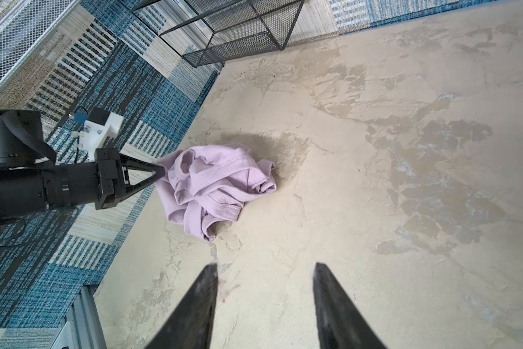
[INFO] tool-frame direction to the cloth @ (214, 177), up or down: Down.
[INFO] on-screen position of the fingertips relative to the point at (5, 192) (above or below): Below.
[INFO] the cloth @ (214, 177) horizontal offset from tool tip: Left 7.9 cm.
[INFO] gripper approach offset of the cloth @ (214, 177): 24.8 cm.
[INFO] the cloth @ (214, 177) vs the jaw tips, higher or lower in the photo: Higher.
